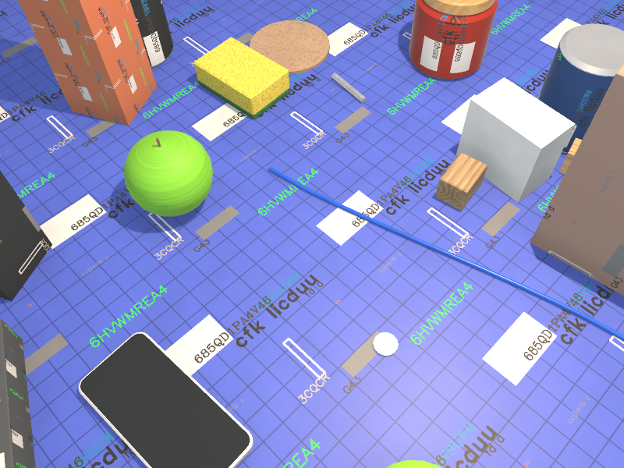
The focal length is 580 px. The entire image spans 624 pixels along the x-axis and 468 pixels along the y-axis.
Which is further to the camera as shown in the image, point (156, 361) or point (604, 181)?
point (156, 361)

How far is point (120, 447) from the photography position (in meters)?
0.453

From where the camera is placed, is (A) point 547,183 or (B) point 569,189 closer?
(B) point 569,189

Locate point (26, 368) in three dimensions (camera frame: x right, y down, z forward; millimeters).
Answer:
(-241, 113, 491)

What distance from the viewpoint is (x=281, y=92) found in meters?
0.661

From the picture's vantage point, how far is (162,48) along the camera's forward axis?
27.36 inches

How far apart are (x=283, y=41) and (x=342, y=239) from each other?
0.986ft

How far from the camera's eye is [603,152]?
0.432m

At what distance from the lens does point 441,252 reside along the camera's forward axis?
544 millimetres

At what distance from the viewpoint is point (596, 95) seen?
543 millimetres

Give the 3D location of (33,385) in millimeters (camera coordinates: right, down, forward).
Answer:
(-230, 125, 483)

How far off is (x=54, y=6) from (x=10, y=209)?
19.5 cm

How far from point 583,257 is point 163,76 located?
50.1 centimetres

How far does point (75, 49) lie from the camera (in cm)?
57.8

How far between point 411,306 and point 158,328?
0.222 metres

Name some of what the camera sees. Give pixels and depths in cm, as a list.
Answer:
- box [514, 137]: 53.2 cm
- coaster [292, 44]: 71.9 cm
- block [461, 181]: 55.6 cm

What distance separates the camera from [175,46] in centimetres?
72.9

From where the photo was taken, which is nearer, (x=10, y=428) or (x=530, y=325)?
(x=10, y=428)
